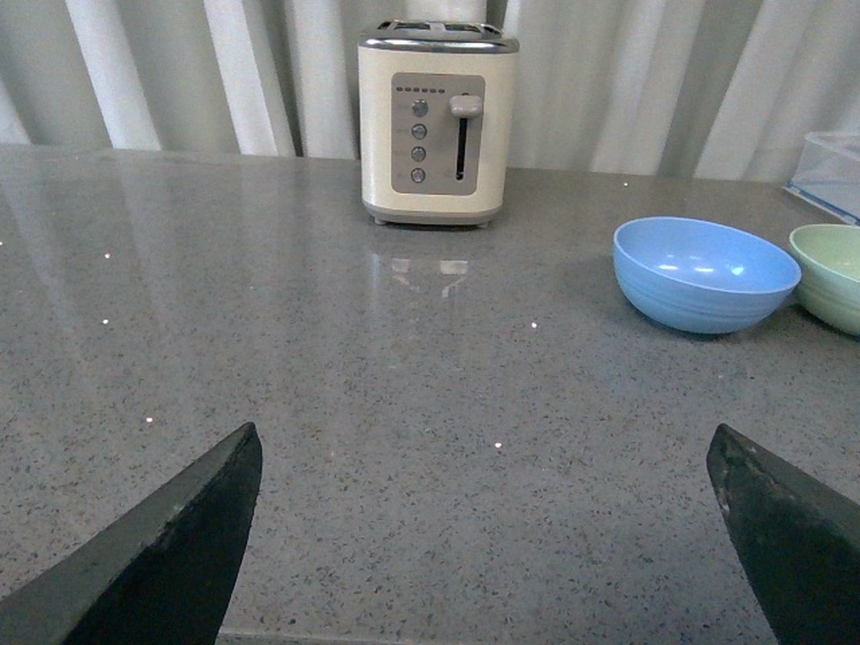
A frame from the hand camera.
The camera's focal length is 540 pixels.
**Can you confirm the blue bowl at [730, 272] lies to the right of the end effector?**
yes

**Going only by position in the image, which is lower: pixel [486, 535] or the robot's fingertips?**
pixel [486, 535]

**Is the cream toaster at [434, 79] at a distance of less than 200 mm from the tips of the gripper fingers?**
no

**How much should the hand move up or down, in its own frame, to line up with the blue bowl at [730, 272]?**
down: 0.113 m

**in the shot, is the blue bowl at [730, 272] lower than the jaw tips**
no

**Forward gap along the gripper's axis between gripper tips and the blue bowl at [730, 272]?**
0.337 m

